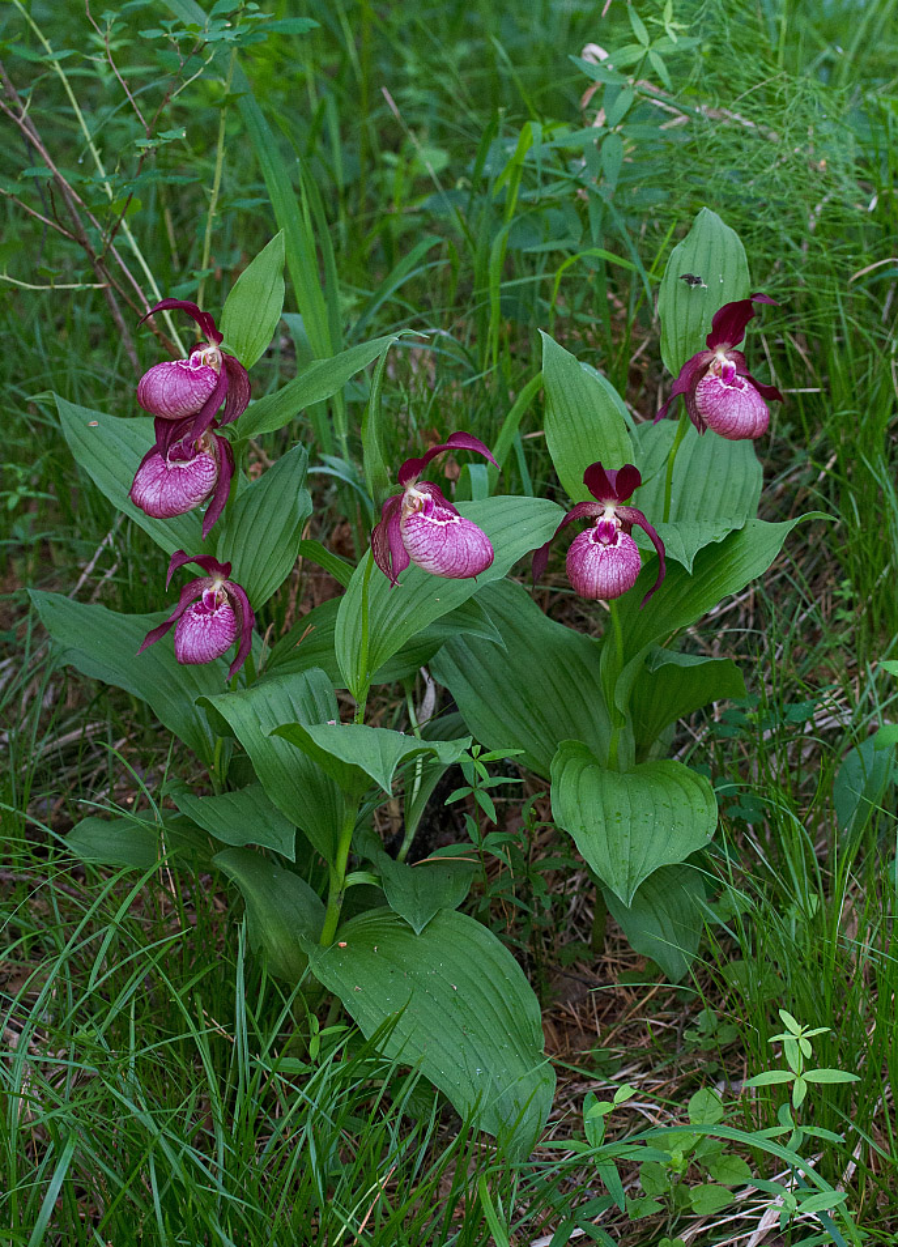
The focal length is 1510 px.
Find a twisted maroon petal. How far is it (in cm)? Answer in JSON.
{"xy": [652, 537], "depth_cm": 66.6}
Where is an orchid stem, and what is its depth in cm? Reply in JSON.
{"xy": [365, 642], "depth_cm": 65.2}
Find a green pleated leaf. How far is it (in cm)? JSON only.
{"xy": [449, 1014], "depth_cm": 64.5}
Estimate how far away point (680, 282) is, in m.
0.72
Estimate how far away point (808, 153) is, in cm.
96.7
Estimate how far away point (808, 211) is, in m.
0.94
